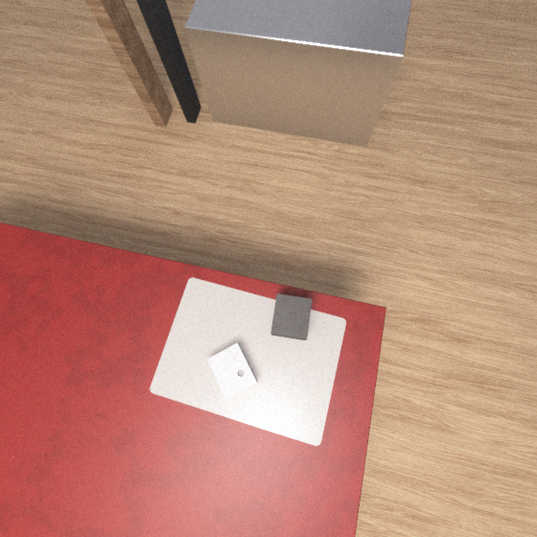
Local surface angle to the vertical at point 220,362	90 deg
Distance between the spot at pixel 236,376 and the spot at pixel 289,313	16 centimetres
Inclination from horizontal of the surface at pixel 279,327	1 deg
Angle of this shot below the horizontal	74 deg
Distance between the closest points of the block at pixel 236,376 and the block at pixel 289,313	7 centimetres
